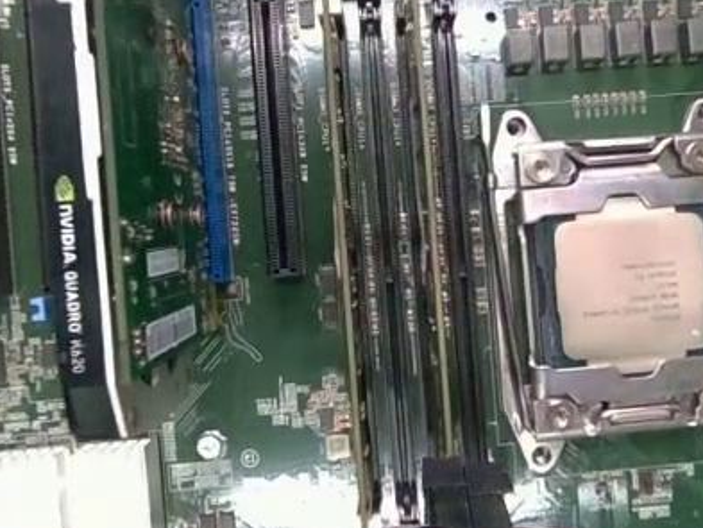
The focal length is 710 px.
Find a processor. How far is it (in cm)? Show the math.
Pixel: (632, 289)
Edge pixels: (632, 199), (632, 369)
Size in the image = 369 − 199 = 170 px
True size ≈ 4.8 cm
Distance from the camera = focal length × true size ÷ size in the image = 710 × 4.8 ÷ 170 = 20.0 cm
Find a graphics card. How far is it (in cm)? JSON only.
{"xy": [74, 212], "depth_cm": 13.0}
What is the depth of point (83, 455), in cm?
19.0
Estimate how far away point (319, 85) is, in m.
0.202
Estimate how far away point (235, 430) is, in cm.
20.0
